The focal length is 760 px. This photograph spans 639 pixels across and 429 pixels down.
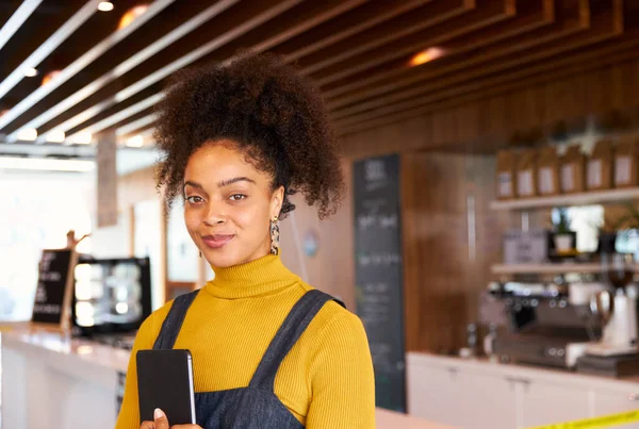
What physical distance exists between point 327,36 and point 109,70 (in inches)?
56.2

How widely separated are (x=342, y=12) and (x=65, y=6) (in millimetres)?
1280

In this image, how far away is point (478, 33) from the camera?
3.47 metres

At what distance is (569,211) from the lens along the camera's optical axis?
5035mm

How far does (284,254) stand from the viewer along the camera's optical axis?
20.5 ft

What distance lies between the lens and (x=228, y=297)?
1223mm

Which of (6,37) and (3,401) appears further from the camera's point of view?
(3,401)

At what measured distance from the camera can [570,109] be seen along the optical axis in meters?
4.29

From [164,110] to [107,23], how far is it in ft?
7.93

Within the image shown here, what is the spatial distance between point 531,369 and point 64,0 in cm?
307

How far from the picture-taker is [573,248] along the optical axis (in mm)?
4770

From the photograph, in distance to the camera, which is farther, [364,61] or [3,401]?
[3,401]

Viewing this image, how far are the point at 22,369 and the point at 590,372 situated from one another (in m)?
3.18

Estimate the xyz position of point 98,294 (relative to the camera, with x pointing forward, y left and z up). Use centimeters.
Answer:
(457, 132, -48)

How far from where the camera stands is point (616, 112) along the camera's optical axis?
416 centimetres

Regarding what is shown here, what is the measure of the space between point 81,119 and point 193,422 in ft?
16.2

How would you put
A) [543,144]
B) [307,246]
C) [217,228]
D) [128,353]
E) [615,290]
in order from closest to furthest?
[217,228]
[128,353]
[615,290]
[543,144]
[307,246]

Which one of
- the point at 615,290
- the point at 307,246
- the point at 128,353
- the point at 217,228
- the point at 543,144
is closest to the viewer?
the point at 217,228

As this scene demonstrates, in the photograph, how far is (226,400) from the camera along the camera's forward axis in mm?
1135

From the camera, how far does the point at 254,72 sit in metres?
1.26

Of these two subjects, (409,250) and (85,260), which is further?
(409,250)

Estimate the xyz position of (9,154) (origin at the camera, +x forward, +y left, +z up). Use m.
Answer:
(8.12, 3.30, 0.63)

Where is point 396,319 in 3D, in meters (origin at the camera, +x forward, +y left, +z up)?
(5.47, -0.55, -0.76)
